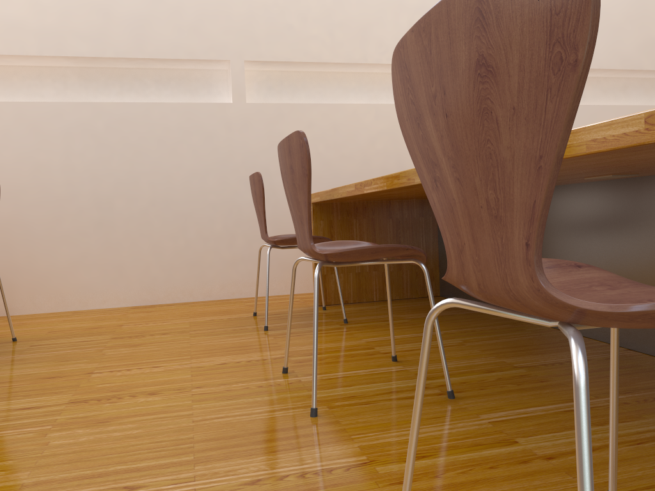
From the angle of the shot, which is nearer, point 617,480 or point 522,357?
point 617,480

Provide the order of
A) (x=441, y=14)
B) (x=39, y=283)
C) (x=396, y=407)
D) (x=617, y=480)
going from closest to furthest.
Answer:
(x=441, y=14), (x=617, y=480), (x=396, y=407), (x=39, y=283)

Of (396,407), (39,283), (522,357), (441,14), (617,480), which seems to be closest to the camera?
(441,14)

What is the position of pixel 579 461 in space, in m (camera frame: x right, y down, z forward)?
(0.20, 0.17, 0.45)

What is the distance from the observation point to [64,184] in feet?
10.7

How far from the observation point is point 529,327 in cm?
227

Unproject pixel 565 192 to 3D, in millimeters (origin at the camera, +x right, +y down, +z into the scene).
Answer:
(891, -197, 2121)

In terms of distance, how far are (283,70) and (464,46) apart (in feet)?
11.1

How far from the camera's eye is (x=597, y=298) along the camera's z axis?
0.66 metres

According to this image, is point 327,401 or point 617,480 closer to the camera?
point 617,480

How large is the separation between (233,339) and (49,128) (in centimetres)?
186

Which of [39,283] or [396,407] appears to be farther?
[39,283]

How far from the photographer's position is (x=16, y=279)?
3231 millimetres

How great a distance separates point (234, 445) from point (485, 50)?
0.97 meters

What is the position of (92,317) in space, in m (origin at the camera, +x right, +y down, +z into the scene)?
(-1.26, 0.38, 3.03)

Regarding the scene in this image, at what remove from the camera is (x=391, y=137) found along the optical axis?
12.3ft

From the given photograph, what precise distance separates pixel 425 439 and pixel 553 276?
55 centimetres

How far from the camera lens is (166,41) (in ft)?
11.1

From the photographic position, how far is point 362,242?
5.80 feet

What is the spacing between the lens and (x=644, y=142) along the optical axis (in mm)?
829

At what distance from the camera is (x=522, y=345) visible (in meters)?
1.97

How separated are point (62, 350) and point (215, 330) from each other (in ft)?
2.02

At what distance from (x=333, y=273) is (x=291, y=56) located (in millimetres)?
1448
